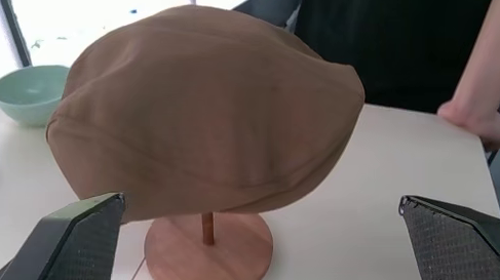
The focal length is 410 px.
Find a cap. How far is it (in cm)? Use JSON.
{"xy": [206, 114], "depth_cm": 25.4}
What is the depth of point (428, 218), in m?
0.092
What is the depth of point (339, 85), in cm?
27.0
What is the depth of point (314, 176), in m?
0.269
